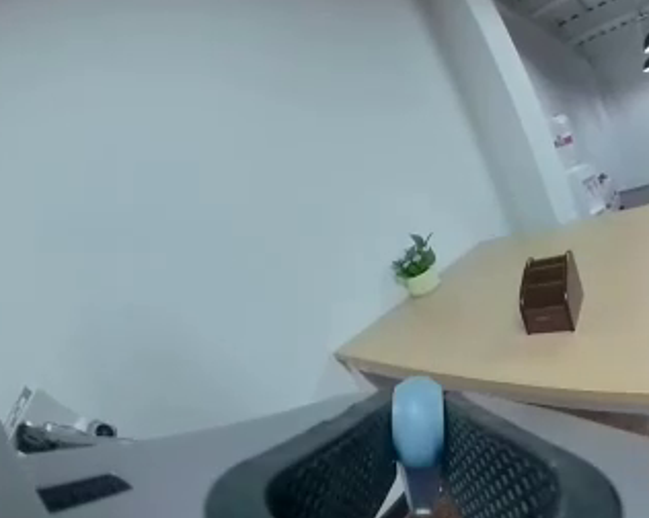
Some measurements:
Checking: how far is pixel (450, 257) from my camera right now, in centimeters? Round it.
132 centimeters.
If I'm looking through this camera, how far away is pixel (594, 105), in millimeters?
3225 millimeters.
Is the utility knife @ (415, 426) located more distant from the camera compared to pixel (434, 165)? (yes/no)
No.
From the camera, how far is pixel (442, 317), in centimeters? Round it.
85 centimeters.
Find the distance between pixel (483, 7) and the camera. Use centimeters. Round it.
146 centimeters.
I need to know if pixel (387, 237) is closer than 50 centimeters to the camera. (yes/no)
No.
